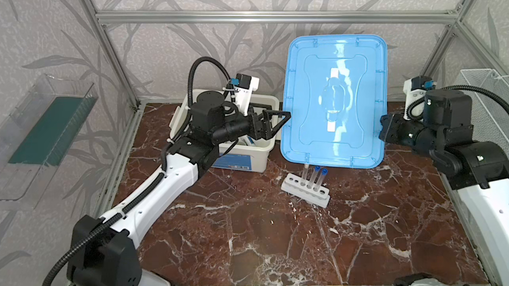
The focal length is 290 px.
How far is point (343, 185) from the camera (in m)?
1.002
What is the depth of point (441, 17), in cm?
97.1
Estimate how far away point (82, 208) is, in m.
0.936
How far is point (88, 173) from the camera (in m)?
0.973
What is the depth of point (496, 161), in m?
0.442
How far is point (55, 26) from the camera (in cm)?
81.5
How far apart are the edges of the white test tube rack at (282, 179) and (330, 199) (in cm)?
16.5
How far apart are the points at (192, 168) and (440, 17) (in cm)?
95.1
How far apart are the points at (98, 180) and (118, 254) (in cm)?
72.2
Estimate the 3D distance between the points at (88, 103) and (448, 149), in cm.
81.3
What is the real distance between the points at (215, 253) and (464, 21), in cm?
109.1
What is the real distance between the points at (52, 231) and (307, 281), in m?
0.719
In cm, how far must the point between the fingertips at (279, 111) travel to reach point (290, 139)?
7.9
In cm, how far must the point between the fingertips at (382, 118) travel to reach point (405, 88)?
10.7
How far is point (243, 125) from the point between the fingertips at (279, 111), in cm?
11.4
